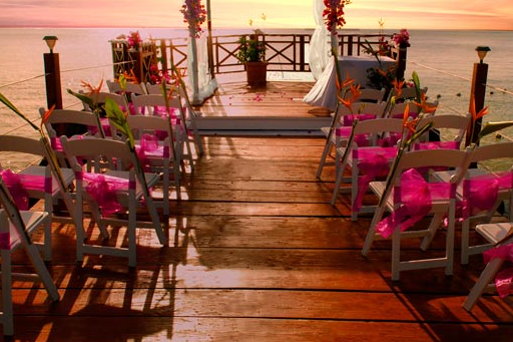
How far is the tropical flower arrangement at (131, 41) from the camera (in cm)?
831.2
